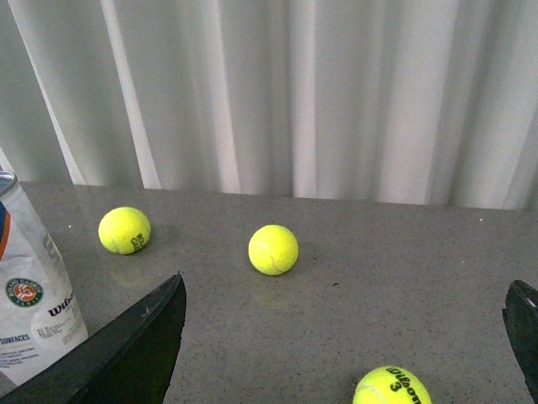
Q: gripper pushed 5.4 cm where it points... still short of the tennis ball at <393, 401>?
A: yes
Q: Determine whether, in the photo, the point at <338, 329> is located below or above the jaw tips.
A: below
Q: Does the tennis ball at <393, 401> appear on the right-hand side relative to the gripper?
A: yes
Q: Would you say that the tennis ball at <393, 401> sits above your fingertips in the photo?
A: no
